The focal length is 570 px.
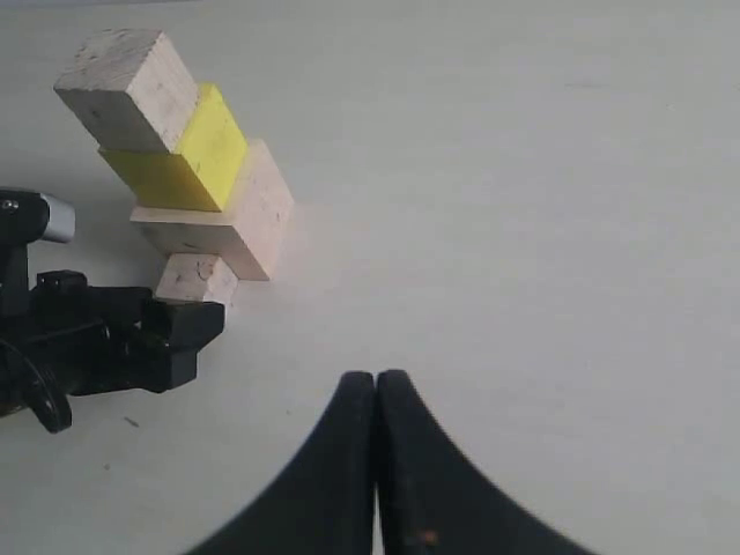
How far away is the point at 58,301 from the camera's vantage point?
32.9 cm

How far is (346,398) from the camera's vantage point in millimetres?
102

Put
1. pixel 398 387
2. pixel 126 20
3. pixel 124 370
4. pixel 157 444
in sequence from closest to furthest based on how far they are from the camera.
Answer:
pixel 398 387 < pixel 124 370 < pixel 157 444 < pixel 126 20

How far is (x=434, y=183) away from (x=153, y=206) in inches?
8.51

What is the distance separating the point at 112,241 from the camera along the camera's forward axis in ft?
1.666

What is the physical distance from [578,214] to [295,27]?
0.371 metres

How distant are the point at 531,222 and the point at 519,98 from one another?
0.427 ft

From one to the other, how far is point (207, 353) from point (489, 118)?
0.989ft

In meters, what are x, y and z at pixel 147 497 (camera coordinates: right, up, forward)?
(-0.146, -0.161, 0.381)

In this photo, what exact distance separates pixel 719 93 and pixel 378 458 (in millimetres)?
479

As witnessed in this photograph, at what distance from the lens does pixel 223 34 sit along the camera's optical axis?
2.089 ft

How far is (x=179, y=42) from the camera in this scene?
64.5 cm

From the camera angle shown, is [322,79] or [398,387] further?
[322,79]

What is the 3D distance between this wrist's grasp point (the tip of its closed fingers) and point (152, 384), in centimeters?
25.1

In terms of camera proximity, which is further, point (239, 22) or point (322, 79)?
point (239, 22)

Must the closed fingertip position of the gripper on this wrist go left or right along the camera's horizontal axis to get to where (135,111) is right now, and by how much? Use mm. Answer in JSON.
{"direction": "left", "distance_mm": 128}

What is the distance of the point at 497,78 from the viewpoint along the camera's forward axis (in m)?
0.515

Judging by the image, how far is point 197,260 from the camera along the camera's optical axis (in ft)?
1.401

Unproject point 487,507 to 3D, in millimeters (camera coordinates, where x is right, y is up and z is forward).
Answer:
(15, -31, 70)

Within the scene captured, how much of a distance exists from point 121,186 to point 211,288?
0.191 metres

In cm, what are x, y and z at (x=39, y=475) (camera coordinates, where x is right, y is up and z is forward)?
(-23.1, -15.6, 40.6)

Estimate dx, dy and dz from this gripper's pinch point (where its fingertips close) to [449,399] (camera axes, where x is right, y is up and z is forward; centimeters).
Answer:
(5.1, -6.1, 25.2)

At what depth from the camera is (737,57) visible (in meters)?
0.472

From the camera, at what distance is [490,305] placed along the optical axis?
0.400 metres

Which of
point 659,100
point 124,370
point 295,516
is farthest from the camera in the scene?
point 659,100

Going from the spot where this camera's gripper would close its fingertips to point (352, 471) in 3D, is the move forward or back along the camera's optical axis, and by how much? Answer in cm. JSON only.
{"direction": "back", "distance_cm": 4.0}
